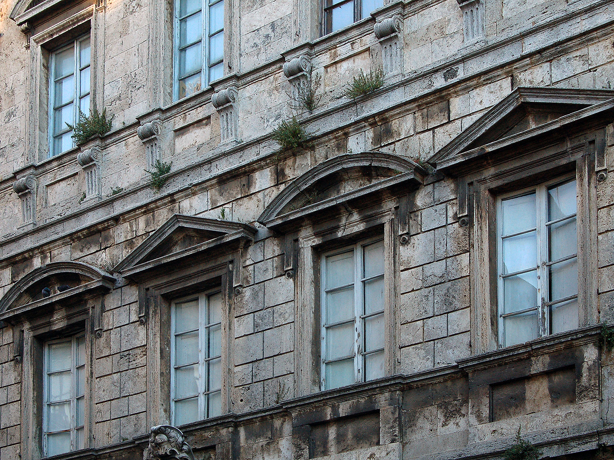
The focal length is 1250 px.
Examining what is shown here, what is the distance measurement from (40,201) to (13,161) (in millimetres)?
917

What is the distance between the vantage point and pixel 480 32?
1192cm

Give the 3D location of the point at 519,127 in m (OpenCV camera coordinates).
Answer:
(1.92, -0.92, 11.28)

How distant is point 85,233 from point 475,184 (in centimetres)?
551

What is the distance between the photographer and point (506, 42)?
11600 millimetres

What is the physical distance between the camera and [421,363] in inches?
447

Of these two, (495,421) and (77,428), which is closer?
(495,421)

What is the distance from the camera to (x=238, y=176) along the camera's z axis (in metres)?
13.5

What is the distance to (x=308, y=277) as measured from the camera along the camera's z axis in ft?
41.0

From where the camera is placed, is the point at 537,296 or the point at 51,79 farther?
the point at 51,79

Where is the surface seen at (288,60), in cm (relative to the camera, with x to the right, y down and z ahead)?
(-19, -182, 1343)

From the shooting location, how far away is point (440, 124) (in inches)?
468

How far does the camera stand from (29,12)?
16627 mm

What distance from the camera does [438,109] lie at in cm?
1196

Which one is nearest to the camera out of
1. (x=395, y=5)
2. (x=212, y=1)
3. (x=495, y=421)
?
(x=495, y=421)

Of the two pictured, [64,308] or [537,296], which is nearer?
[537,296]

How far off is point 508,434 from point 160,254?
5.00 meters

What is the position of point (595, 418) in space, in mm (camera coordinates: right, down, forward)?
(2293, 1499, 9954)

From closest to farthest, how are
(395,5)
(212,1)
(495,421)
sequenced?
(495,421) < (395,5) < (212,1)

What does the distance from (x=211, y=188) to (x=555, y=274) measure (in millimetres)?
4388

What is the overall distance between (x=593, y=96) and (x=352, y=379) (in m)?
3.55

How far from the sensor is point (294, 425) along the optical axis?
39.4 feet

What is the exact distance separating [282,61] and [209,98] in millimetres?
1090
